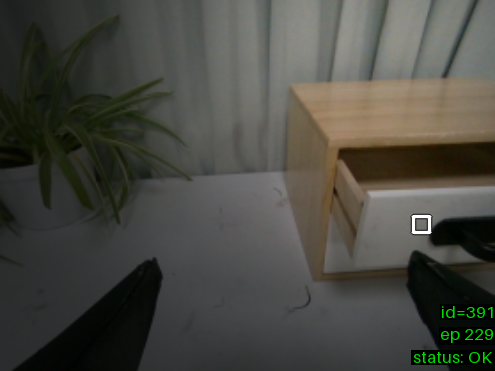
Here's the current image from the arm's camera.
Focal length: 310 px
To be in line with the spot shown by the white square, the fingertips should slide 14.0 centimeters to the right.
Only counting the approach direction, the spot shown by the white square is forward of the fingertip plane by 13.3 centimeters.
